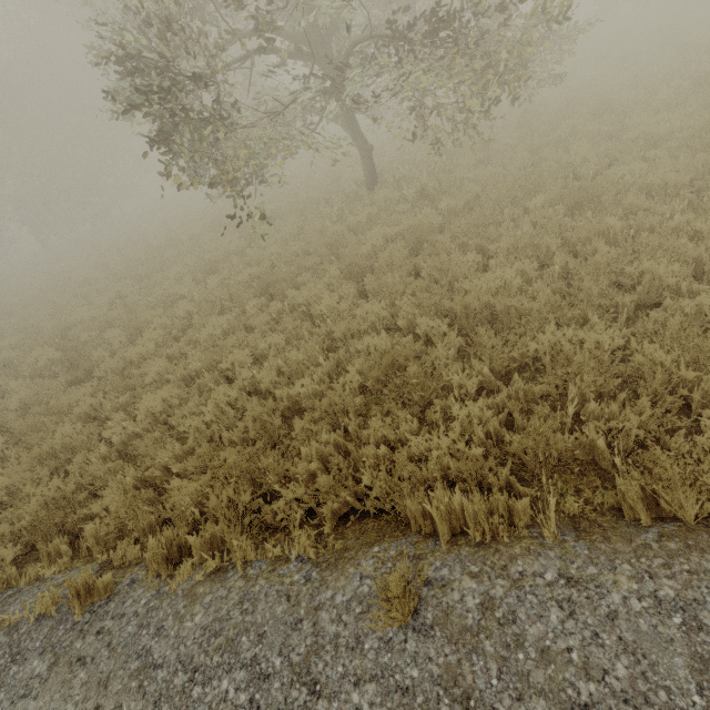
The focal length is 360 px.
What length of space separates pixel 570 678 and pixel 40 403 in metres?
10.0

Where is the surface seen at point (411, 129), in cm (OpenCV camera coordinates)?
(296, -1193, 1877)

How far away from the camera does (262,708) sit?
240 centimetres

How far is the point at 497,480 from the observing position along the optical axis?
332cm

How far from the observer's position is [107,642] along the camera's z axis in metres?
3.07

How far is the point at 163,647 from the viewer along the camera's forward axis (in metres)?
2.90

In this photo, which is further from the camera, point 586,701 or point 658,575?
point 658,575

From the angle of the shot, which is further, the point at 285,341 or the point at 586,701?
the point at 285,341

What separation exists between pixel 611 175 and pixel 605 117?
15.4 feet

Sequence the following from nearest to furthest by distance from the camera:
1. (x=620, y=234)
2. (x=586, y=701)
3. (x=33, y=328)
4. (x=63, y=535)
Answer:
(x=586, y=701) < (x=63, y=535) < (x=620, y=234) < (x=33, y=328)

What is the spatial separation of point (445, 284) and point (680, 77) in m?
11.0

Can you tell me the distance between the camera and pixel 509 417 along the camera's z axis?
413cm

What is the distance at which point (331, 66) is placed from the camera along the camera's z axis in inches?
407

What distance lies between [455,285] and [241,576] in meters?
5.06

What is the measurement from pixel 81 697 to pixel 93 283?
16.4m

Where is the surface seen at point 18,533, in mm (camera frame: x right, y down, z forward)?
(-4613, 2439, 4863)

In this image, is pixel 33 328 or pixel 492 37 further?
pixel 33 328

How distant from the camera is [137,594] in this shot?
11.2 ft

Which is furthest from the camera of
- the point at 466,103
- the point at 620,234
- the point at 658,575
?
the point at 466,103

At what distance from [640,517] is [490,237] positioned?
5296 millimetres

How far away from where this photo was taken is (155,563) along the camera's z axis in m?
3.50

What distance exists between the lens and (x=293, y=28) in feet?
24.0
